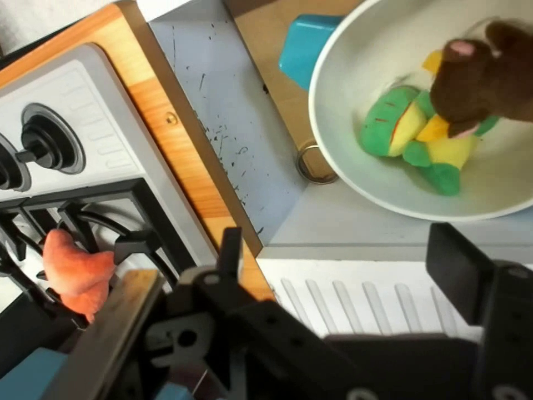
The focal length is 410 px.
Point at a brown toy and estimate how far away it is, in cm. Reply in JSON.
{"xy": [517, 73], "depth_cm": 17.8}
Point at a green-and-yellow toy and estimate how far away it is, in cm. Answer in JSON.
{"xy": [400, 125], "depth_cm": 22.6}
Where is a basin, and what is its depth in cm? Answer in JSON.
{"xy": [225, 119], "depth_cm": 25.2}
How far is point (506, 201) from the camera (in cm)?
20.6
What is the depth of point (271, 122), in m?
0.29
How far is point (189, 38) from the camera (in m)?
0.24
